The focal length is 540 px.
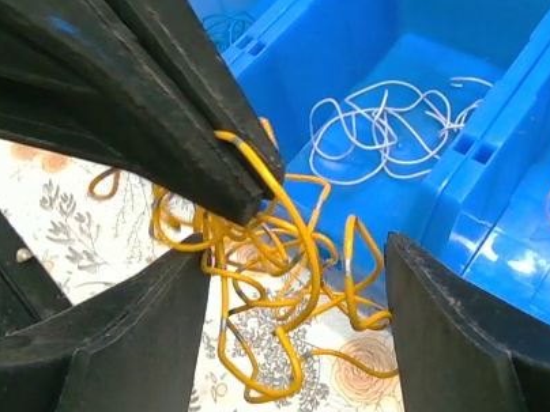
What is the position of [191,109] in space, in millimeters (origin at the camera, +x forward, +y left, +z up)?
(96, 15, 17)

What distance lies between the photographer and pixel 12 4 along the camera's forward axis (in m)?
0.08

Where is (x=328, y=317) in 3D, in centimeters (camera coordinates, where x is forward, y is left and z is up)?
(34.9, -3.5, -7.2)

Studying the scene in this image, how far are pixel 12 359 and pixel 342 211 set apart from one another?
12.89 inches

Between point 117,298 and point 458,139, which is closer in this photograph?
point 117,298

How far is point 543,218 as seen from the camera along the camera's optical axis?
345 mm

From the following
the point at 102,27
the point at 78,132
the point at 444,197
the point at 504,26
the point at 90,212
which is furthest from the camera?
the point at 90,212

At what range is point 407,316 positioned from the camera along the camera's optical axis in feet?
0.38

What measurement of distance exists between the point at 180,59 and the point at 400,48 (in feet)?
1.29

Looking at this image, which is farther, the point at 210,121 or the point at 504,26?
the point at 504,26

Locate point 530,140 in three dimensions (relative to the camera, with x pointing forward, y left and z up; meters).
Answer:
(0.307, -0.151, 0.039)

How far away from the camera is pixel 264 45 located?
329 millimetres

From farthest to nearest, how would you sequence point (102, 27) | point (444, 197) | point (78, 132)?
point (444, 197)
point (78, 132)
point (102, 27)

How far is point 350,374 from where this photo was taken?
329 millimetres

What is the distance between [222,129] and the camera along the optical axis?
0.325 feet

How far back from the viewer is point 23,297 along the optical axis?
0.42 meters

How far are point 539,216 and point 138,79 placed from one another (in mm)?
327

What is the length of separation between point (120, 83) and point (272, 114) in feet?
0.92

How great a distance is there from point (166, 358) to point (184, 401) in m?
0.02

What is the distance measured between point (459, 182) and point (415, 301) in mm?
159

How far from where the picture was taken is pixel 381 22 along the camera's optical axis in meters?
0.42

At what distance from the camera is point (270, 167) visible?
0.344 feet
